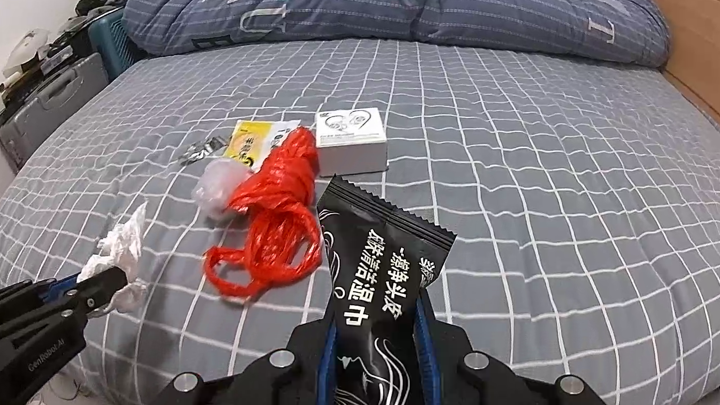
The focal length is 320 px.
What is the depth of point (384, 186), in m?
0.315
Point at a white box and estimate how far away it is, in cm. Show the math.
Location: (349, 135)
Endpoints: (317, 144), (386, 137)
Apparent size = sqrt((386 - 317)^2 + (144 - 137)^2) = 69 px
Real size: about 6.8 cm
Depth = focal length * real size / apparent size = 320 * 6.8 / 69 = 31.5 cm
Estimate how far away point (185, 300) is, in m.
0.217
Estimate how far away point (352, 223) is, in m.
0.127
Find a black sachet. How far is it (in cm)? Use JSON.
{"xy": [384, 252], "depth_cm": 12.2}
